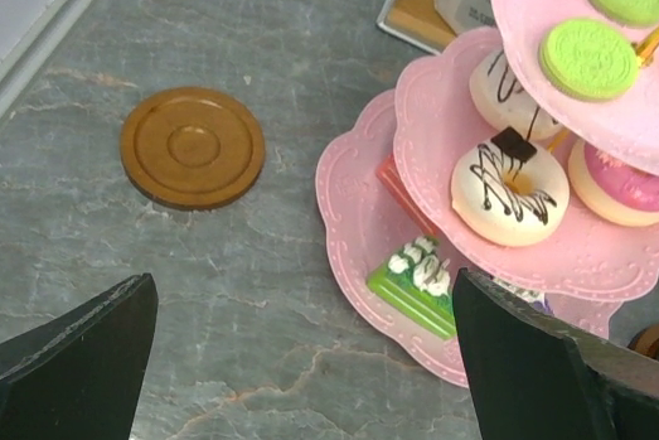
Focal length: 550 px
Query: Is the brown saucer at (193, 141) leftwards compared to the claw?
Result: Yes
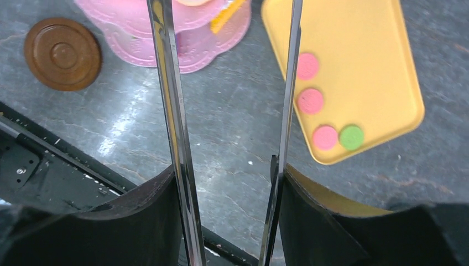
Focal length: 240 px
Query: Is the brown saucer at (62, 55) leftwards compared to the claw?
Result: Yes
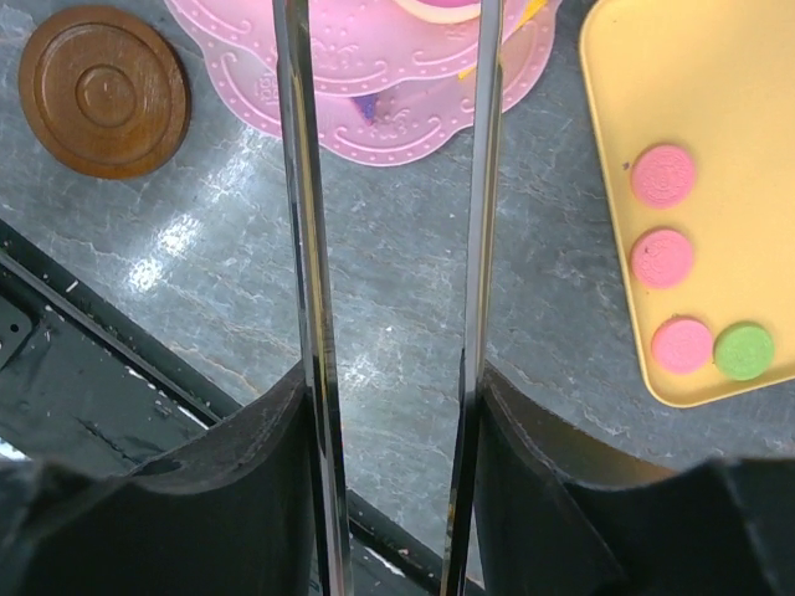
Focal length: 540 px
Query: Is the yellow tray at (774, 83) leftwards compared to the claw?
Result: No
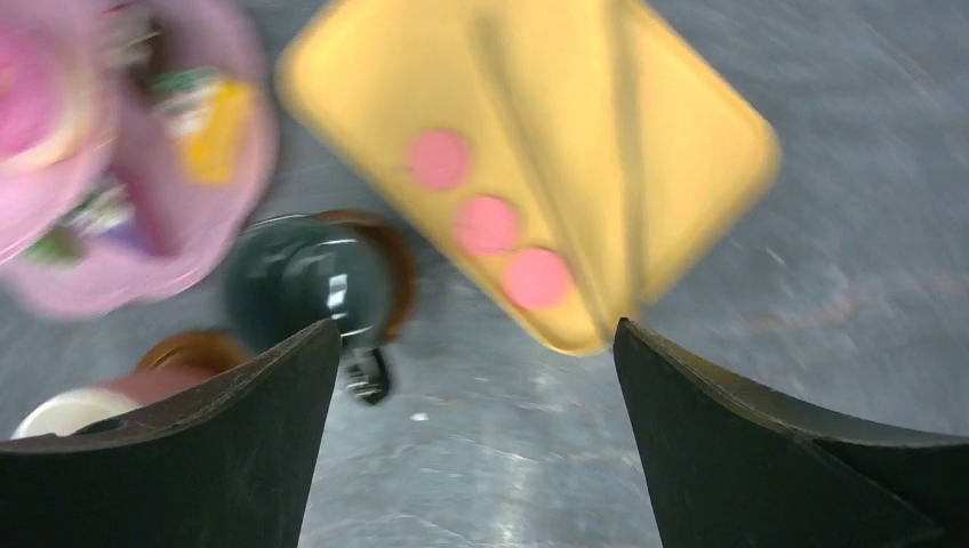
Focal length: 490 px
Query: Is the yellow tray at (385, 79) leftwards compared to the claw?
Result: Yes
